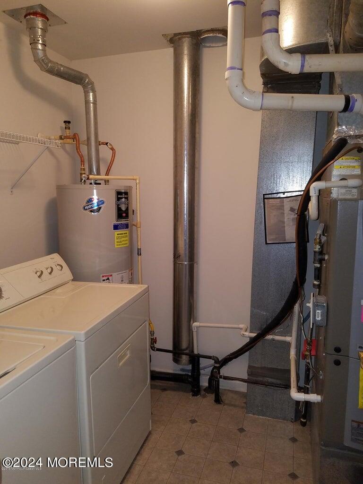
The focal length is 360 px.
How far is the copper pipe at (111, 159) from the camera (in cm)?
254.3
